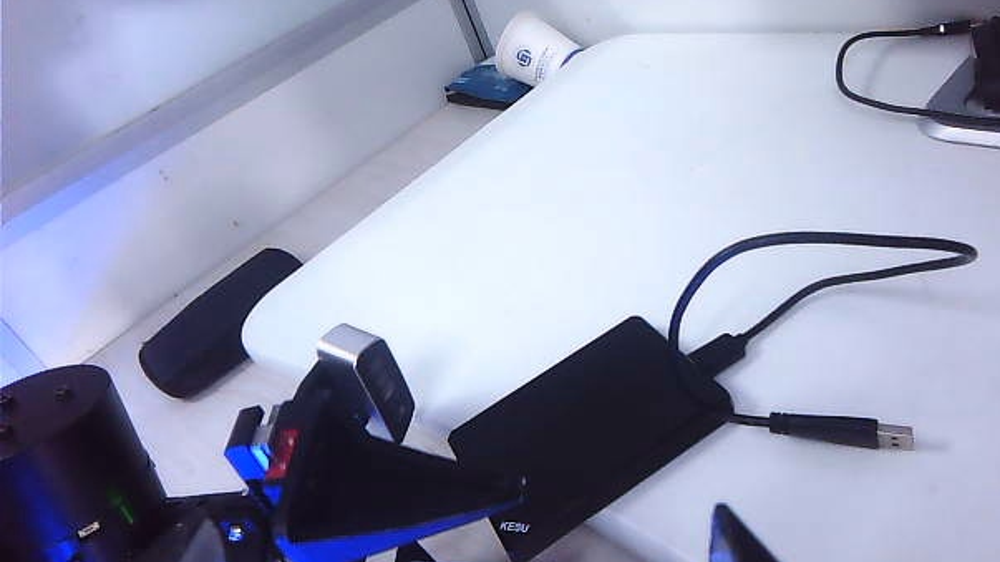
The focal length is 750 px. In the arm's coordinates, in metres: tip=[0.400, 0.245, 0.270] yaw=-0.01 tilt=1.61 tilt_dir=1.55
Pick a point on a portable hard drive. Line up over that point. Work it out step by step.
Portable hard drive: at (597, 431)
Spot straight below the gripper: below the image
Gap right in the image ≈ -0.021 m
Gap up in the image ≈ 0.190 m
Image right, in the arm's axes = (cos(yaw), sin(yaw)) = (cos(-0.01), sin(-0.01)) = (1.000, -0.010)
Image up, in the arm's axes = (-sin(yaw), cos(yaw)) = (0.010, 1.000)
Move = gap right * image right + gap up * image up = -0.021 * (1.000, -0.010) + 0.190 * (0.010, 1.000) = (-0.019, 0.190) m
Goal = tip + move = (0.400, 0.245) + (-0.019, 0.190) = (0.381, 0.435) m
Distance to move = sqrt((-0.019)^2 + 0.190^2) = 0.191 m
Lined up to begin with (within 0.02 m)? 0.191 >= 0.02, so no
